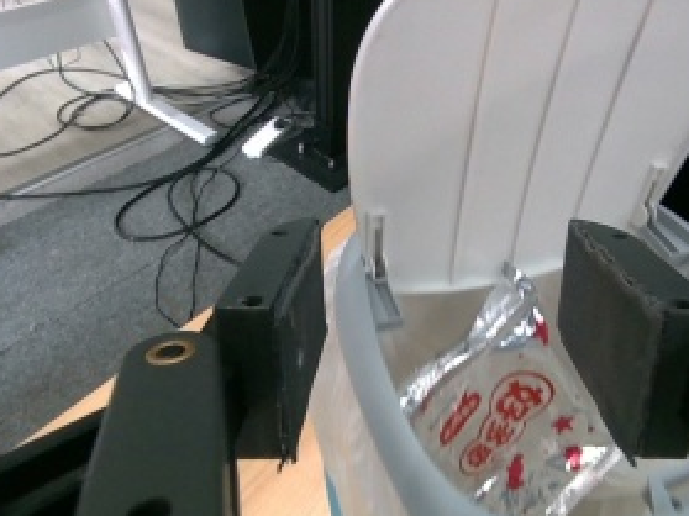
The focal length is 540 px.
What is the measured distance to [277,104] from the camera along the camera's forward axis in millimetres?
1924

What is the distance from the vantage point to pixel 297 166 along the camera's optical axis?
1693 mm

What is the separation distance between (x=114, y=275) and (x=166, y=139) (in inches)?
23.22

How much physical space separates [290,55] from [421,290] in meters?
1.67

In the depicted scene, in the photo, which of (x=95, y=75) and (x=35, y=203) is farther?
(x=95, y=75)

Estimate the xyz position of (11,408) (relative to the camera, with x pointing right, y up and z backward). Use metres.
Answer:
(-0.662, -0.303, -1.145)

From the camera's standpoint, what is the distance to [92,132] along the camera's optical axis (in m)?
1.83

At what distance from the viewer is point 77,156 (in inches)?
68.30

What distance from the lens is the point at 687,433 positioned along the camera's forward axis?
0.255ft

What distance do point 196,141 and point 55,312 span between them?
72.4 centimetres

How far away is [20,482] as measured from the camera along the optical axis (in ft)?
0.23

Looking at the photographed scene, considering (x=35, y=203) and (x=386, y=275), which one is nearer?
(x=386, y=275)

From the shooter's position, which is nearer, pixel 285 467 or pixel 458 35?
pixel 458 35

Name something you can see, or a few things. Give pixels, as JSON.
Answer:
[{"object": "silver snack packet", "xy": [492, 411]}]

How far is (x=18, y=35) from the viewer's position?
5.220 ft

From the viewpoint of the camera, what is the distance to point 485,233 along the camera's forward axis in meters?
0.24

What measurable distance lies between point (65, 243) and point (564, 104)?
149.9cm

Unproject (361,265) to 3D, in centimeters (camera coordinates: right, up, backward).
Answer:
(0.8, -0.3, -23.1)
